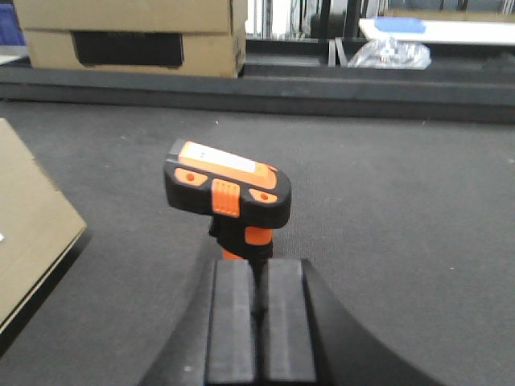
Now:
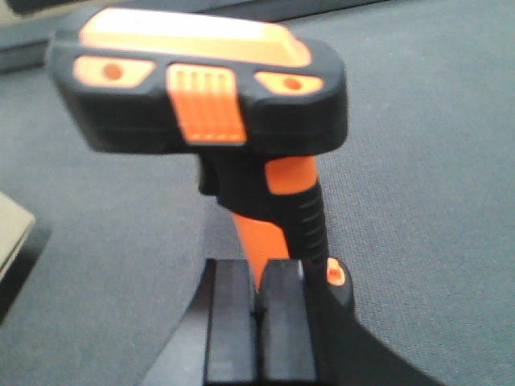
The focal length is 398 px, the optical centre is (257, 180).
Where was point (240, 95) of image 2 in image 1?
[240, 197]
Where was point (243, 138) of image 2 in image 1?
[238, 215]
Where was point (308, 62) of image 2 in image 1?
[274, 187]
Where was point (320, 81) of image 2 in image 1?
[276, 198]
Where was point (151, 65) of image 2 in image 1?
[206, 177]
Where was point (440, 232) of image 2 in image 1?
[345, 290]
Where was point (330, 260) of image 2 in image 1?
hidden
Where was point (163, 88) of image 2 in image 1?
[209, 188]
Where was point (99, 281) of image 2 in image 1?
[122, 276]
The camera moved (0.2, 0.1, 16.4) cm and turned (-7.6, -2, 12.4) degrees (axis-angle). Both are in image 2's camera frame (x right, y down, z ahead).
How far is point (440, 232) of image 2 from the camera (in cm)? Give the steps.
In image 1: (345, 290)
Lens distortion: small
Without the rotation = (345, 290) rotated by (7.6, 2, -12.4) degrees = (373, 214)
Shift in x = 373 - 440 = -67 px
Pixels from centre = 373 - 257 = 116 px
Depth = (focal length * move right - pixels from centre * move ahead) / shift = (398 * 0.2 - 116 * 16.4) / (-67) = (79.6 - 1902.4) / (-67) = -1822.8 / (-67) = 27.2 cm
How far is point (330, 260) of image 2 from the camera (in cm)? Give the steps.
In image 1: hidden, so can't triangulate
Depth ≈ 23.4 cm
